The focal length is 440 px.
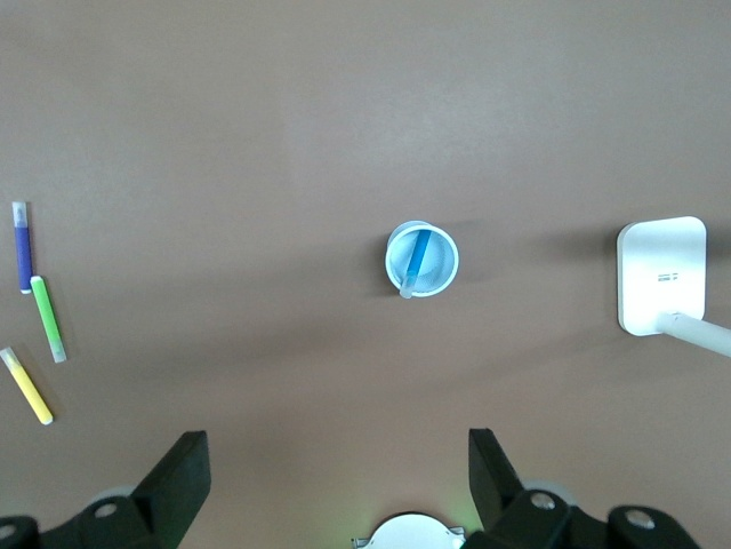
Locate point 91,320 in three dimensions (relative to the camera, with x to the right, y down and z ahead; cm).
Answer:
(-41.5, 6.7, 65.9)

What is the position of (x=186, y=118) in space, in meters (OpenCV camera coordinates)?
(-0.249, -0.217, 0.604)

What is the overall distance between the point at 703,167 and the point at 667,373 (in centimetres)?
31.2

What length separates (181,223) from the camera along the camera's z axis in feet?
2.074

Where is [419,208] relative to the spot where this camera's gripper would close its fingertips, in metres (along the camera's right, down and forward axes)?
(0.084, -0.156, 0.467)

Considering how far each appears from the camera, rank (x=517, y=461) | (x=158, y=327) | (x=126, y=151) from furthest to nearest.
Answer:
(x=517, y=461)
(x=158, y=327)
(x=126, y=151)

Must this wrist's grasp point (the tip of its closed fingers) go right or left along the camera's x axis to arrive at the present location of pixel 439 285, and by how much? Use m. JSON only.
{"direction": "right", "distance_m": 0.102}

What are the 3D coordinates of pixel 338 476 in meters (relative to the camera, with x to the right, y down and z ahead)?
(-0.048, 0.325, 0.715)

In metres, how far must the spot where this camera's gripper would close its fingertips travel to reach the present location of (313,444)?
0.583

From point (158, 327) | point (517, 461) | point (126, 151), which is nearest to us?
point (126, 151)

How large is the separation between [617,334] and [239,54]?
679 mm

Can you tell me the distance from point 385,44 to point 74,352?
0.641m

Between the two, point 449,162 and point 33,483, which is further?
point 33,483

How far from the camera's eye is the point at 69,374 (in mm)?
676

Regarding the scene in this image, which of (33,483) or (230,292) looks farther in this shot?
(33,483)

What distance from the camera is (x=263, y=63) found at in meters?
0.590

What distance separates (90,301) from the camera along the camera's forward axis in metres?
0.653

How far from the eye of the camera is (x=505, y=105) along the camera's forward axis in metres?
0.603

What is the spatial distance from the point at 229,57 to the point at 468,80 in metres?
0.324

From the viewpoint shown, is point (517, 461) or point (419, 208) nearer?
point (419, 208)

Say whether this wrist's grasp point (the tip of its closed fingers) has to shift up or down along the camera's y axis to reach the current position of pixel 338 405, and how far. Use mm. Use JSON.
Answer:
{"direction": "down", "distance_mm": 142}

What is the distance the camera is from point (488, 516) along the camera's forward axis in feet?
0.406

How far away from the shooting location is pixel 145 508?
0.112 m

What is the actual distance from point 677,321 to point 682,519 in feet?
1.229

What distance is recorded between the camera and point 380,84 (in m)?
0.597

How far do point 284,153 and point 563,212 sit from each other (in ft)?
1.327

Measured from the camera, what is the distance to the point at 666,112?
23.82 inches
